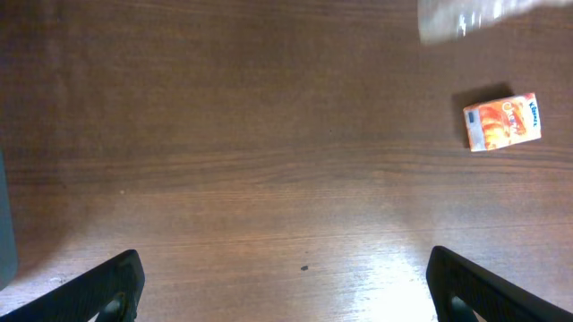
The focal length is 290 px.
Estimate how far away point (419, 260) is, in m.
0.347
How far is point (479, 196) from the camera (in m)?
0.354
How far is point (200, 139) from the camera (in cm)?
29.4
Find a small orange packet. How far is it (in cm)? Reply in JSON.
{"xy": [502, 120], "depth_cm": 31.8}
